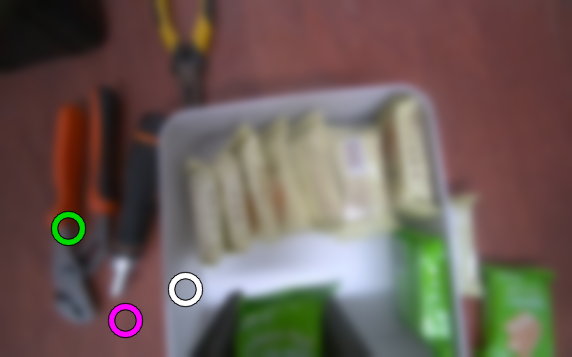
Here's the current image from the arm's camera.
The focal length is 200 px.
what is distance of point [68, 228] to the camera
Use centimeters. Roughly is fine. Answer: 18 centimeters
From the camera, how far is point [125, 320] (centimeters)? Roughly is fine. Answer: 19 centimeters
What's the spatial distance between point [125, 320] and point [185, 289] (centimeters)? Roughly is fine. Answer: 9 centimeters
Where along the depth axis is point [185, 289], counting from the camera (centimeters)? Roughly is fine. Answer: 15 centimeters
